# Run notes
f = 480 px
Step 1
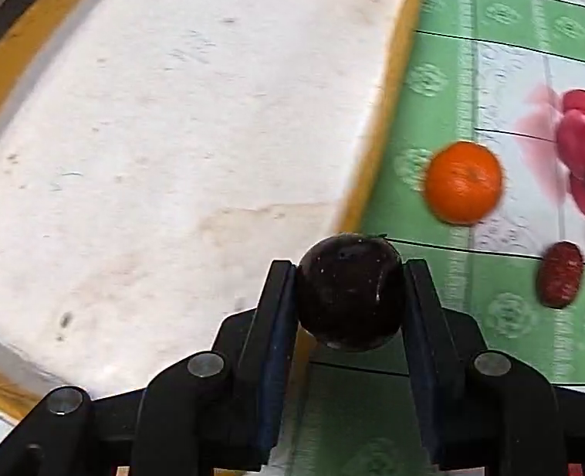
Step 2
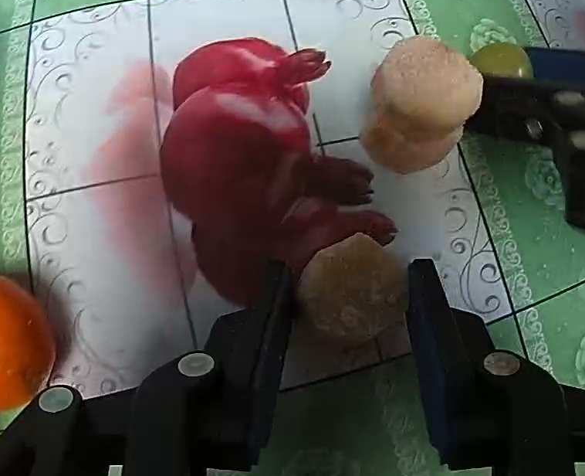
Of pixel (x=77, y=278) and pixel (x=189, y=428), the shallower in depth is pixel (x=189, y=428).
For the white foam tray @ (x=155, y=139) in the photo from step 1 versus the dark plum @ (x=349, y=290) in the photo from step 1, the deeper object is the white foam tray.
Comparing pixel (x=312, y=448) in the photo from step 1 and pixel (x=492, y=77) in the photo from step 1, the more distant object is pixel (x=492, y=77) in the photo from step 1.
